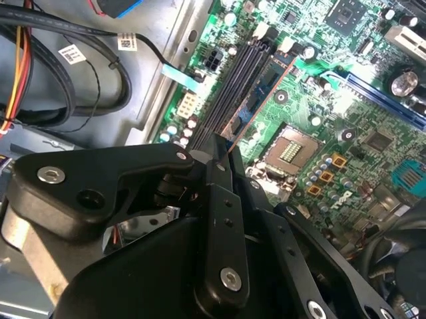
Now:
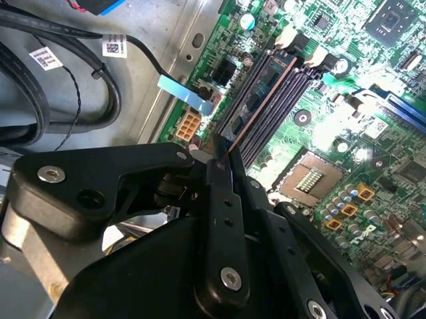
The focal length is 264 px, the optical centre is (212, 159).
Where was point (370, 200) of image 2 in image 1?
[344, 167]
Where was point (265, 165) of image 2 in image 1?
[252, 138]
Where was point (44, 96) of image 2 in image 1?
[72, 84]
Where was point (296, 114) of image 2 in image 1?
[275, 94]
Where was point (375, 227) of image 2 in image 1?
[351, 193]
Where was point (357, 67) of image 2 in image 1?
[322, 53]
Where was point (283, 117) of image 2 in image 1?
[265, 97]
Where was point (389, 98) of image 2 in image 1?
[349, 77]
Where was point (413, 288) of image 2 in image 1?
[379, 238]
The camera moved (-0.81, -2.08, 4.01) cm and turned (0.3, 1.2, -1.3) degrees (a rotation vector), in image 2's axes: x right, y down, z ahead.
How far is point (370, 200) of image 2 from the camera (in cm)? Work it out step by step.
Same point in image 1: (344, 167)
Lens distortion: small
Corrected for the turn = (344, 167) rotated by (-0.3, -1.2, 1.3) degrees = (337, 171)
Shift in x = 337 − 370 = -33 px
Pixels from centre = 337 − 212 = 125 px
Depth = (focal length × move right − pixels from centre × move ahead) ÷ shift = (264 × (-0.81) − 125 × 4.01) ÷ (-33) = (-213.84 − 501.25) ÷ (-33) = -715.09 ÷ (-33) = 21.7 cm
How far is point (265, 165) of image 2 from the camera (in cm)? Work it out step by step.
Same point in image 1: (252, 138)
Lens distortion: small
Corrected for the turn = (252, 138) rotated by (-0.3, -1.2, 1.3) degrees = (247, 140)
Shift in y = 140 − 165 = -25 px
Pixels from centre = 140 − 159 = -19 px
Depth = (focal length × move down − pixels from centre × move ahead) ÷ shift = (264 × (-2.08) − (-19) × 4.01) ÷ (-25) = (-549.12 − (-76.19)) ÷ (-25) = -472.93 ÷ (-25) = 18.9 cm
